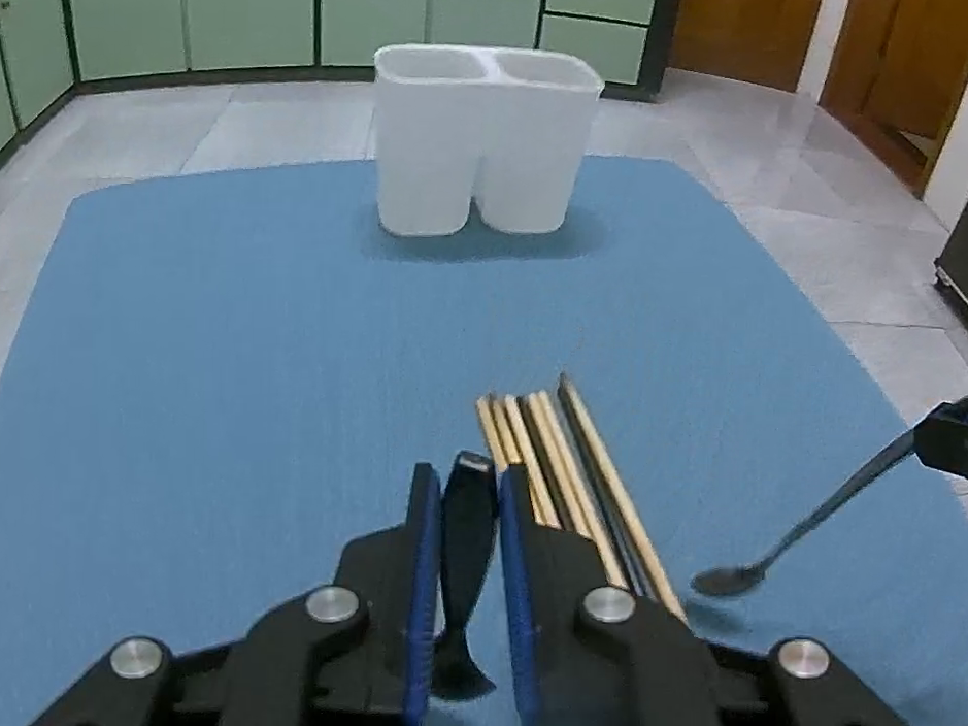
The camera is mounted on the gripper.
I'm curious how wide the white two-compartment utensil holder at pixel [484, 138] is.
Around 5.9 inches.
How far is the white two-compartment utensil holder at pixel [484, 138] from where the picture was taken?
Around 16.2 inches.
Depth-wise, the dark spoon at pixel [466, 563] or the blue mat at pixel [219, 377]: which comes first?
The dark spoon.
